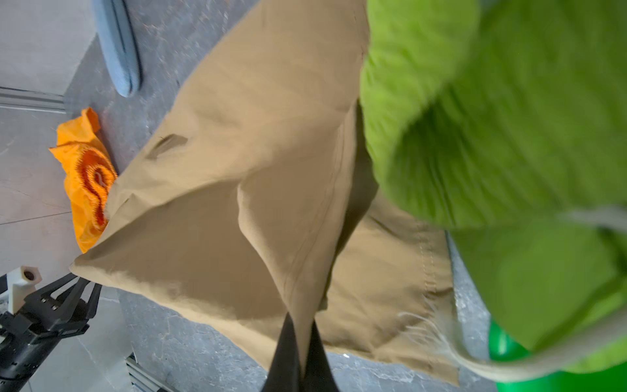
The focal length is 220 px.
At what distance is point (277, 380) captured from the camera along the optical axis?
6.3 cm

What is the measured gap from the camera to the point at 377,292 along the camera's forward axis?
20.2 cm

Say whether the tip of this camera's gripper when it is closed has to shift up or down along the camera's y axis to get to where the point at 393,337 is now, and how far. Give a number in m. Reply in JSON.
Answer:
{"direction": "down", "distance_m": 0.069}

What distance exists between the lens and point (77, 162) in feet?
1.406

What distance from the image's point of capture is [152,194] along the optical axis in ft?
0.862

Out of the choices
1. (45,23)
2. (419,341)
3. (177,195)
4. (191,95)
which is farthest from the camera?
(45,23)

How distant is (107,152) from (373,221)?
563 mm

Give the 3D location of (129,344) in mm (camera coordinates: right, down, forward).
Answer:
(-533, 435, 687)

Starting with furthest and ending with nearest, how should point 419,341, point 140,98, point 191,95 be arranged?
1. point 140,98
2. point 191,95
3. point 419,341

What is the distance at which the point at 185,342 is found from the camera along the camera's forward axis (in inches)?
16.99

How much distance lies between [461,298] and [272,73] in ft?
0.719

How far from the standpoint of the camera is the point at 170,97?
32.0cm

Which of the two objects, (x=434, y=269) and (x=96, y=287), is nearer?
(x=434, y=269)

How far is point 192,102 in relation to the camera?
0.217 metres

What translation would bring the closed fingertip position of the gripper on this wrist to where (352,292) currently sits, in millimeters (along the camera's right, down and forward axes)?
(53, 38, 121)

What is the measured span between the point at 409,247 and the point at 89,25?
632mm

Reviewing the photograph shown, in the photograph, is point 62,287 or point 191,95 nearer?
point 191,95

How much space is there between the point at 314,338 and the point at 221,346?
0.366 meters

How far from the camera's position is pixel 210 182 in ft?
0.783

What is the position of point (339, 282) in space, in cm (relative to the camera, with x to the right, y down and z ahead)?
(4.0, 8.1, 22.2)

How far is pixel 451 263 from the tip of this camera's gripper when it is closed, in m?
0.138

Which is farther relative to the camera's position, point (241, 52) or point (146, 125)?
point (146, 125)

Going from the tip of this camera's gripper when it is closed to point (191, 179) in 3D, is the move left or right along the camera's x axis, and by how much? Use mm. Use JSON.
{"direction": "left", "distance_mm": 120}

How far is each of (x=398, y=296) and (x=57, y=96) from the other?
919 mm

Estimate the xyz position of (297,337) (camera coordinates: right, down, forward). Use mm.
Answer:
(-1, 46, 76)

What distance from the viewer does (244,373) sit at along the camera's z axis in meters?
0.340

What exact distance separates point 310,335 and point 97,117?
618 millimetres
